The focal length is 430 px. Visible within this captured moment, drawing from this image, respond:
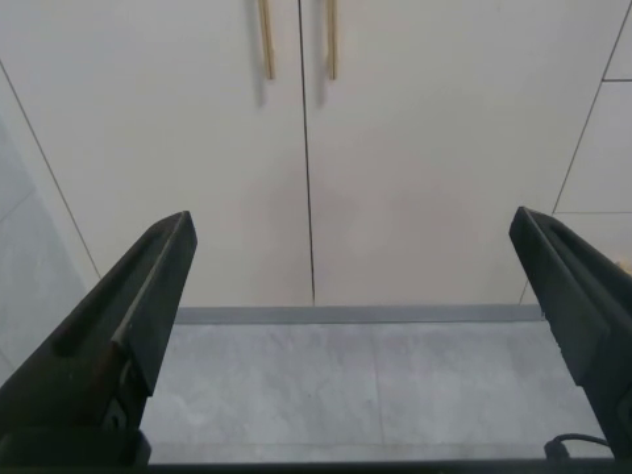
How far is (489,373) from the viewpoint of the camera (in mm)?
876

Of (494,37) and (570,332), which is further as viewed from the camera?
(494,37)

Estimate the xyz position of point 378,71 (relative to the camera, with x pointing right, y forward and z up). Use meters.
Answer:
(0.086, 0.583, 0.226)

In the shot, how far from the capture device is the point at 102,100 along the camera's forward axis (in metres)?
0.608

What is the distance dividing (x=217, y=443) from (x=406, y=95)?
68.4cm

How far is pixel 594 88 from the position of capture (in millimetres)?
592

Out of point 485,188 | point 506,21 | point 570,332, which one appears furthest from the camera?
point 485,188

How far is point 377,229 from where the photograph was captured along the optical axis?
0.754 metres

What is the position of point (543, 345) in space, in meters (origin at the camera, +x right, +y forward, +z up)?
(0.495, 0.915, -0.236)

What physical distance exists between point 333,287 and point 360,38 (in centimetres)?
46.1

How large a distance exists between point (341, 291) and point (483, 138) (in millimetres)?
390

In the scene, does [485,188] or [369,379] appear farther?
[369,379]

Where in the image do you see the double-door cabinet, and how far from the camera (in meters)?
(298, 145), 0.655 meters

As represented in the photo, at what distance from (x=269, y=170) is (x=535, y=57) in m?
0.409

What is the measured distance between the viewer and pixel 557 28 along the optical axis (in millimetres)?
544

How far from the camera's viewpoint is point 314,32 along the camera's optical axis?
554mm

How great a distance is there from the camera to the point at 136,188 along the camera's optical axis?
69.8 centimetres

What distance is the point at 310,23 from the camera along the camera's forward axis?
54.6cm
